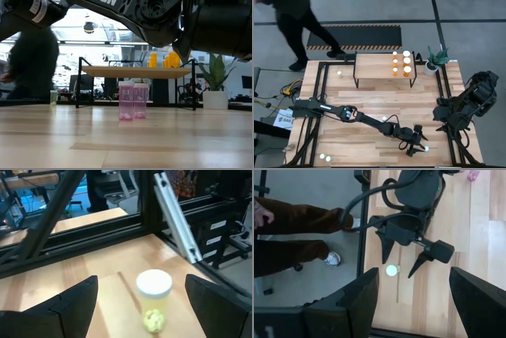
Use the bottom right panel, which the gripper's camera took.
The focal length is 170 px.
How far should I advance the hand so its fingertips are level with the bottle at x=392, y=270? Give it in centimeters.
24.7 centimeters.
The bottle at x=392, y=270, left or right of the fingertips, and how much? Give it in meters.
0.025 meters to the left.
